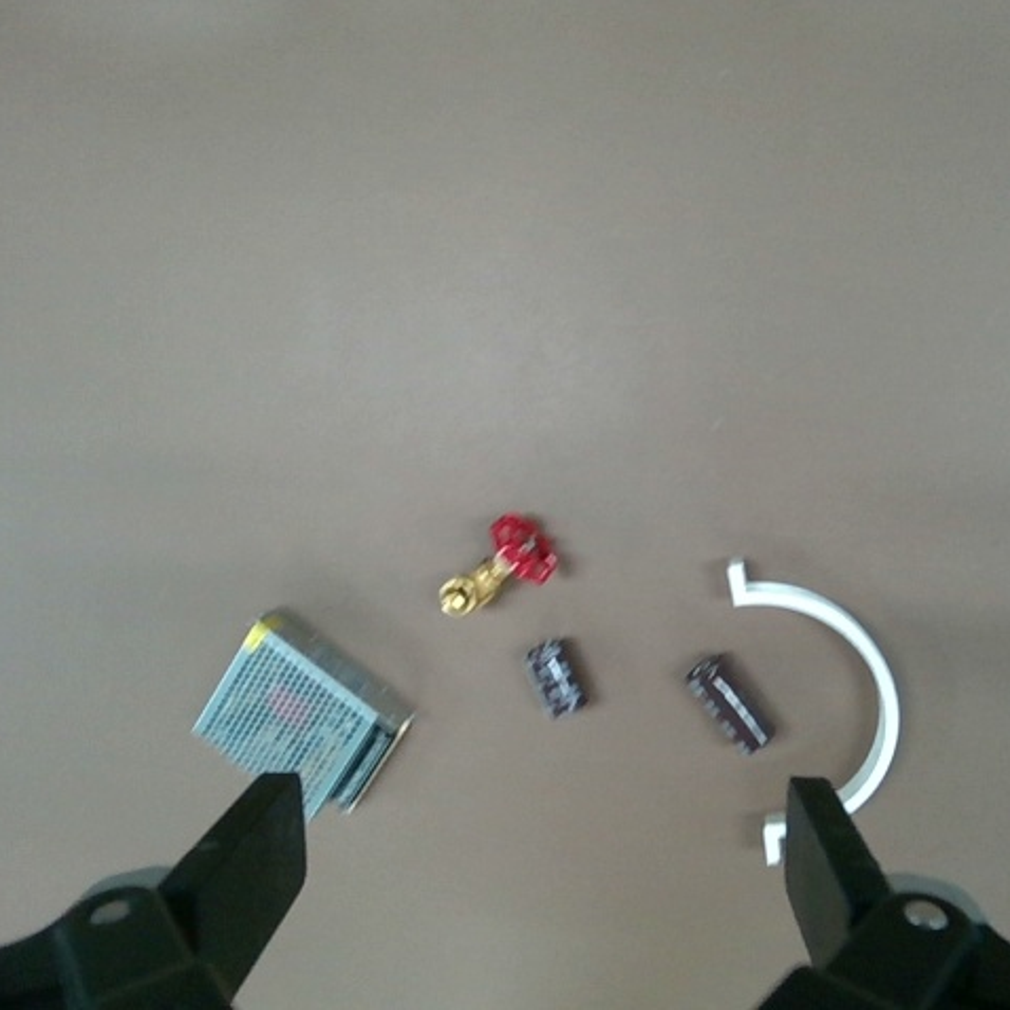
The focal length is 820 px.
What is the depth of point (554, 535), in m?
0.558
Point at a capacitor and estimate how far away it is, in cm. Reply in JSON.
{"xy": [556, 677], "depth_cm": 54.3}
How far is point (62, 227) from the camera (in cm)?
60.5
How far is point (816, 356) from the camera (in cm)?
51.3
